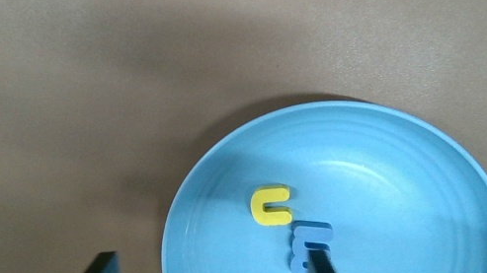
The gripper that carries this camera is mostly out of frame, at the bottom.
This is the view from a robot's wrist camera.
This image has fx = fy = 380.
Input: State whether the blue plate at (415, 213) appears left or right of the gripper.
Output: right
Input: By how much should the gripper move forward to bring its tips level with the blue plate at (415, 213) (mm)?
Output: 63
